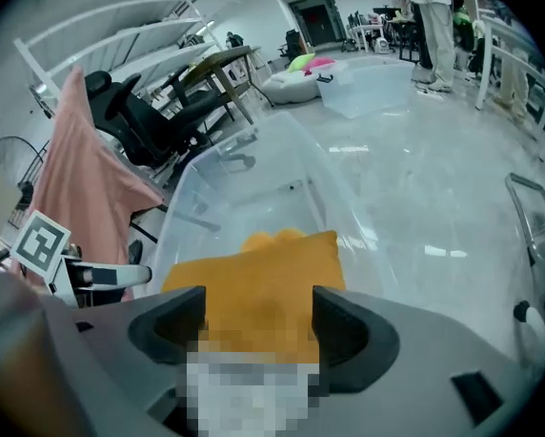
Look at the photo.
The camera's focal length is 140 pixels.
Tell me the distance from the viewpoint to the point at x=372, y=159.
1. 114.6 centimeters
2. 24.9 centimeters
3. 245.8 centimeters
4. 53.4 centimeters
4
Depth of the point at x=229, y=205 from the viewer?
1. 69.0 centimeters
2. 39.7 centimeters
1
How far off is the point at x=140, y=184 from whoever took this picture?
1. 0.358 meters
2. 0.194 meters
1
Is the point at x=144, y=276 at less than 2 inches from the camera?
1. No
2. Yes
1
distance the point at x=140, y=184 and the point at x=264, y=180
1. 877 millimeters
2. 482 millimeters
2
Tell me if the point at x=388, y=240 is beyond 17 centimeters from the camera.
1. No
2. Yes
2
